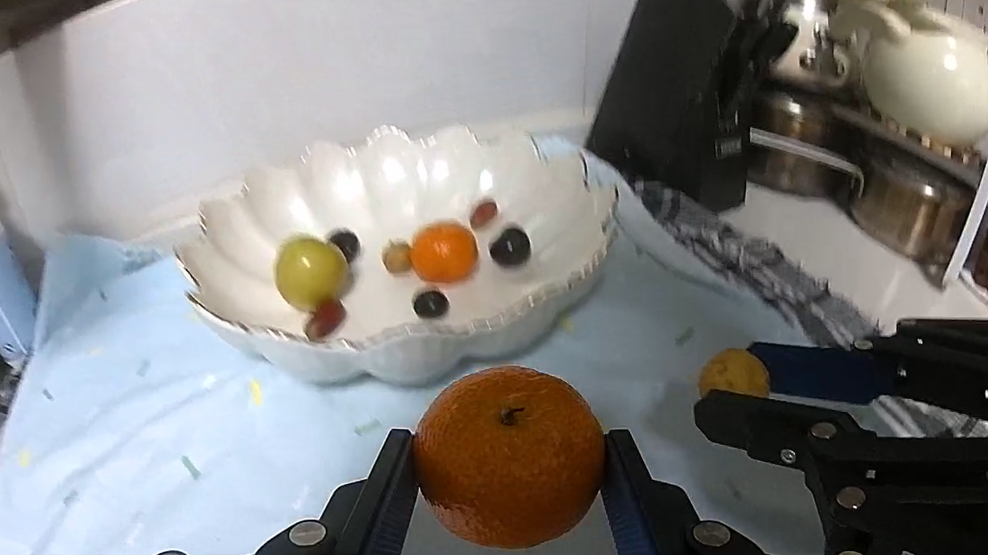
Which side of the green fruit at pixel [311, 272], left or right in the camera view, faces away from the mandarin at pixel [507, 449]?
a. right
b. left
b.
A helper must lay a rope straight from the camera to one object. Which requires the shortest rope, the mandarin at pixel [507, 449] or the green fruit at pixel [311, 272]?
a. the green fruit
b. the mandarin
b.
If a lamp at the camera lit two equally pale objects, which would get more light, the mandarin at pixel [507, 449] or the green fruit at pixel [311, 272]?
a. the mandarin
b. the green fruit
a.
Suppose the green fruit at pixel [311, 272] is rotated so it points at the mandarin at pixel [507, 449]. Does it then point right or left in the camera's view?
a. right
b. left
a.
